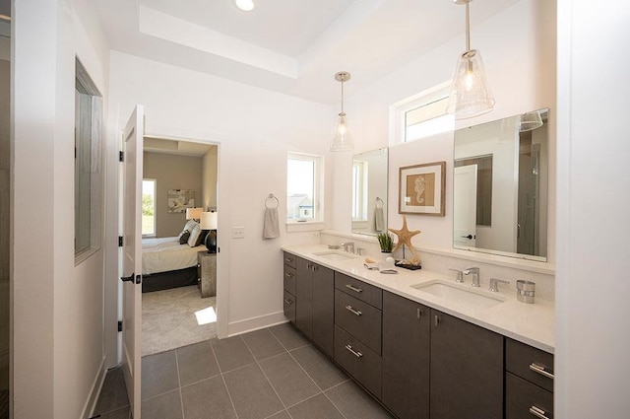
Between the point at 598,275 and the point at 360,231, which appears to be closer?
the point at 598,275

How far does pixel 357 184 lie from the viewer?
2.96m

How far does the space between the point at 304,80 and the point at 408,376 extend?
273 cm

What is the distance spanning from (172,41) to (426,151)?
2.32m

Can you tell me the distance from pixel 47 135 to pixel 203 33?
5.43 feet

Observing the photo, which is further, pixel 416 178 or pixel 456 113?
pixel 416 178

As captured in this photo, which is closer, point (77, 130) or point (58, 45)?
point (58, 45)

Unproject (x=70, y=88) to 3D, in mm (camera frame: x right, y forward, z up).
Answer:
(-1272, 1316, 629)

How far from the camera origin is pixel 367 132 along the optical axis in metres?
2.86

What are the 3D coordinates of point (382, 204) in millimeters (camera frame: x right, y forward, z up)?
(702, 2637, 51)

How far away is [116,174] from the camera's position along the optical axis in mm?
2180

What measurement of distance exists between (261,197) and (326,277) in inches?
48.1

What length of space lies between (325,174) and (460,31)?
6.38ft

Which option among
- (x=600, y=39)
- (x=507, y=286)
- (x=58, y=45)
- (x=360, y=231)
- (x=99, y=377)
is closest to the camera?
(x=600, y=39)

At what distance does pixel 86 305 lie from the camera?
1.63 metres

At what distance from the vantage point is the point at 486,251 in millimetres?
1786

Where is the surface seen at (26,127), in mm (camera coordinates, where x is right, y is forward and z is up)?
(-1209, 1060, 342)

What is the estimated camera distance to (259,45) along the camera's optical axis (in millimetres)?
2453

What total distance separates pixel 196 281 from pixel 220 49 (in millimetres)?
3631

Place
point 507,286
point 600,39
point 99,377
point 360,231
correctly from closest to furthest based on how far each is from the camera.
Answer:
1. point 600,39
2. point 507,286
3. point 99,377
4. point 360,231

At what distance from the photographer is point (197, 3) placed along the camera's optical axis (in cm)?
192

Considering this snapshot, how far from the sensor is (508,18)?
1.68 m

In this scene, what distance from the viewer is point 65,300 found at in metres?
1.27
